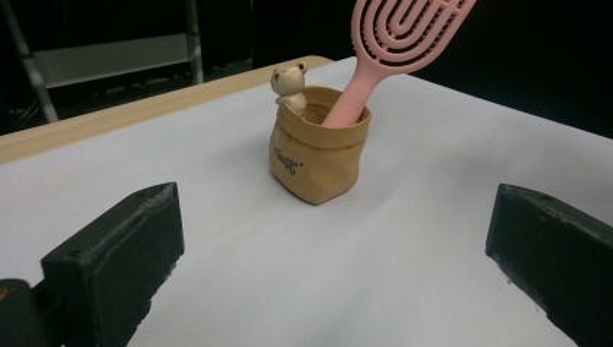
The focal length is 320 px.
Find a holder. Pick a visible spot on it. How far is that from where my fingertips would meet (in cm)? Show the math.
Where the fingertips would meet: at (333, 194), depth ≈ 11.4 cm
Holder: at (318, 152), depth ≈ 24.0 cm
Ahead = object depth − fingertip depth = 24.0 − 11.4 = 12.6 cm
Right of the fingertips ≈ 0.0 cm
Down from the fingertips ≈ -2.3 cm
Distance = √(ahead² + right² + down²) = √(12.6² + 0.0² + (-2.3)²) = 12.8 cm
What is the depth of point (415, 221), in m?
0.272
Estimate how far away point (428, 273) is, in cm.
23.0
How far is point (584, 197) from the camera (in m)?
0.335
